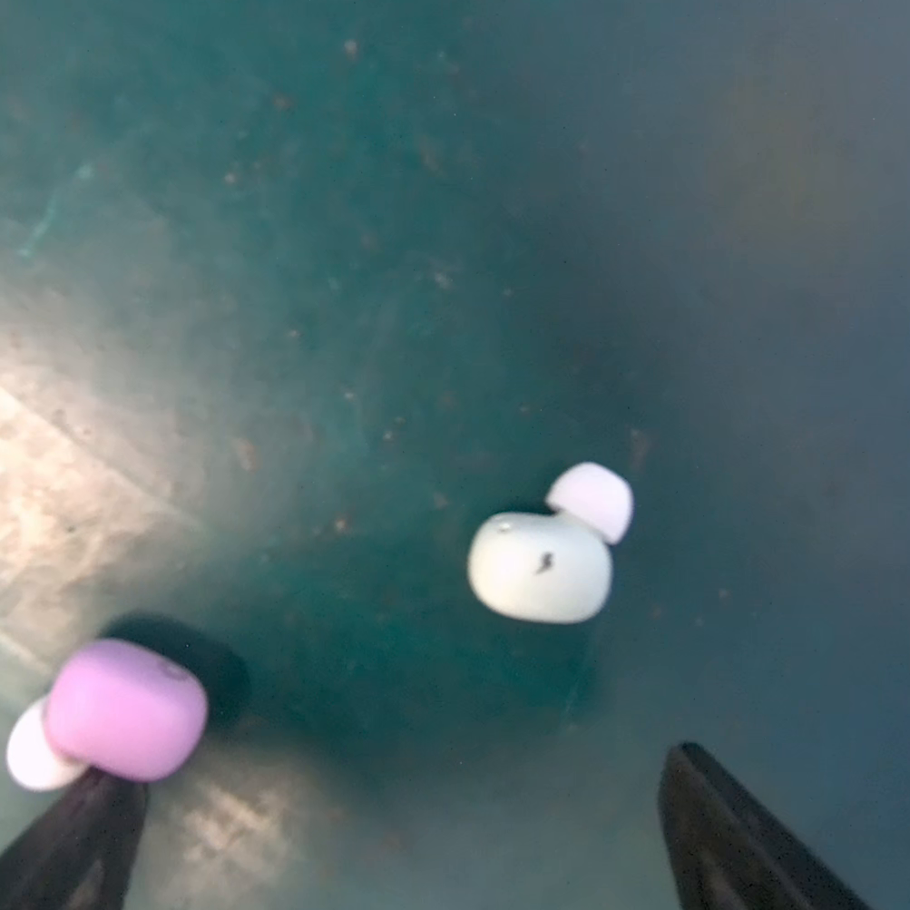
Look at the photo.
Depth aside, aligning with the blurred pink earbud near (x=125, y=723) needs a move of 1.6 inches left and 0.7 inches up.
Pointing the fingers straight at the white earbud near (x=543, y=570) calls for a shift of 0.7 inches right and 1.2 inches up.
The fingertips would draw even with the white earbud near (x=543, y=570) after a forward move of 0.5 inches.
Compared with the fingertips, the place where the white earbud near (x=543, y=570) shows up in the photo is higher.
